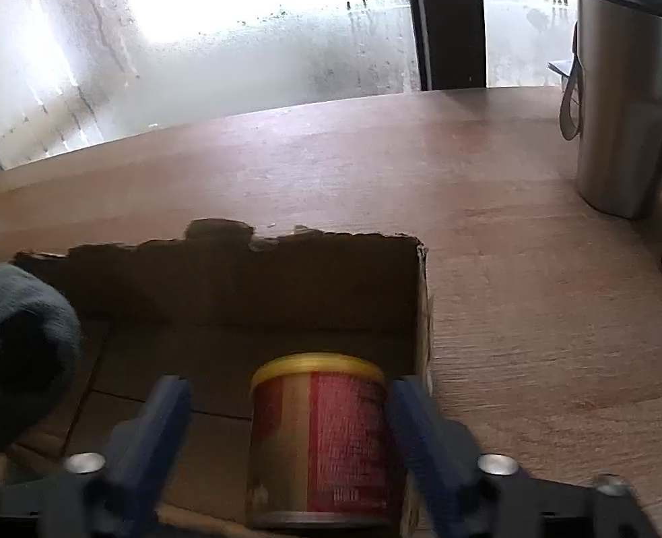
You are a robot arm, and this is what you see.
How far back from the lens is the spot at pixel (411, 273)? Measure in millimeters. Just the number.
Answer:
185
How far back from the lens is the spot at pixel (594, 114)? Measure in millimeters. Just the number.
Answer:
217
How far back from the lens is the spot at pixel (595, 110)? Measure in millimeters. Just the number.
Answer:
215
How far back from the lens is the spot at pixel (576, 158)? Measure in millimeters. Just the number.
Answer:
303
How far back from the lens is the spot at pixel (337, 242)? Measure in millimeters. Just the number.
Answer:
179
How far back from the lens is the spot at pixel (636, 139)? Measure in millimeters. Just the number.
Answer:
201
